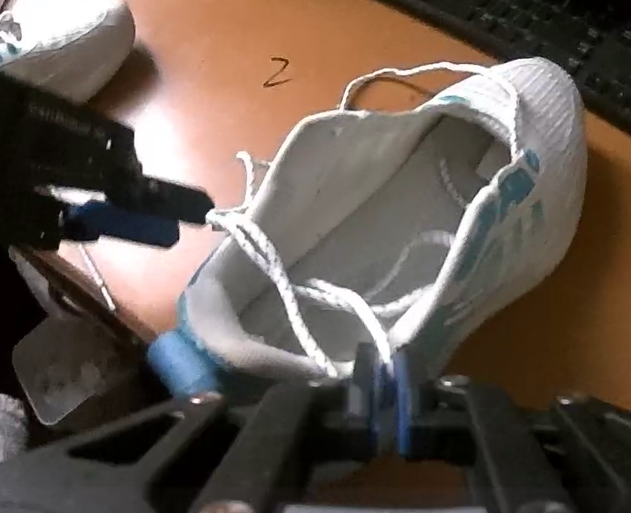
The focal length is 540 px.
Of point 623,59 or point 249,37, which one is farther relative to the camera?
point 249,37

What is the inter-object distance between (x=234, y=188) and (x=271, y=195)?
0.409 feet

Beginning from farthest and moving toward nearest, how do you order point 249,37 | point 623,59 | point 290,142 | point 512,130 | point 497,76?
point 249,37 > point 623,59 > point 497,76 > point 512,130 > point 290,142

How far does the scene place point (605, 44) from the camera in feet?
1.081

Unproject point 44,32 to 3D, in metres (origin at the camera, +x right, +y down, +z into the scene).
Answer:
(-0.211, -0.163, 0.350)

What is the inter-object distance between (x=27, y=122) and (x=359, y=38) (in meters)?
0.282

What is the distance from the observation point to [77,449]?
7.2 cm

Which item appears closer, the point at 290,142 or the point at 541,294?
the point at 290,142

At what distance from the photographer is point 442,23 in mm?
375

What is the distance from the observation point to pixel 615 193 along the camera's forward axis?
0.298 meters

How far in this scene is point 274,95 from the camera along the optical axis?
36.7 centimetres

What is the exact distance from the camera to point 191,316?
0.173m

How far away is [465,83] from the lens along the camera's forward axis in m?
0.273

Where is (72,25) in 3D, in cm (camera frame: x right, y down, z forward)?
(-18.9, -16.8, 35.6)

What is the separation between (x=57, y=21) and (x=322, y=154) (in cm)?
28.2

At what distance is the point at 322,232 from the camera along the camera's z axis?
24.5cm

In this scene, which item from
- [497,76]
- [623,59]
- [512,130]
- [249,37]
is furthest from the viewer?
[249,37]

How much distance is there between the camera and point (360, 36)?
0.386 m

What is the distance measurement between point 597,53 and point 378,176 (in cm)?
21.1

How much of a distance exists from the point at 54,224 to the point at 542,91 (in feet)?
0.838

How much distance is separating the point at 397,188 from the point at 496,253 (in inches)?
2.70

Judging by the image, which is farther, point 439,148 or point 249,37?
point 249,37

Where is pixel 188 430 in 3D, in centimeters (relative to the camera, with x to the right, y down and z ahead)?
(-2.0, 2.7, 8.0)
